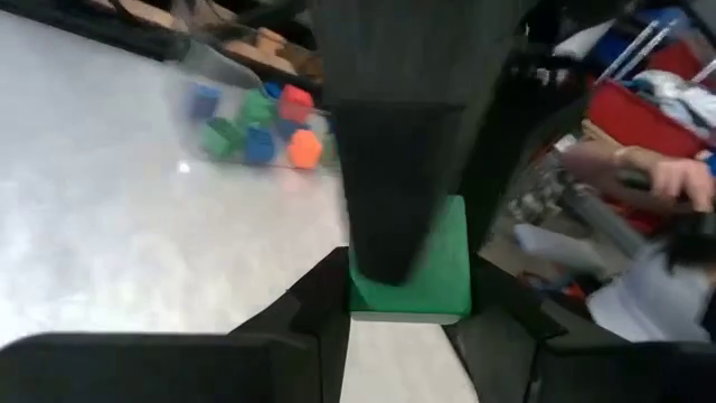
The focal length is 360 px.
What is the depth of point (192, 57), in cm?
32.9
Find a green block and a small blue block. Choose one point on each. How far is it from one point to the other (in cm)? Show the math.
Green block: at (222, 138), depth ≈ 34.4 cm
Small blue block: at (260, 141), depth ≈ 36.6 cm
Gap in the image plane ≈ 3.0 cm
Depth gap = 36.6 - 34.4 = 2.2 cm
Total distance = √(gap in the image plane² + depth gap²) = √(3.0² + 2.2²) = 3.7 cm
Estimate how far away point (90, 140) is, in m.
0.29
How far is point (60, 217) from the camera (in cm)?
23.5
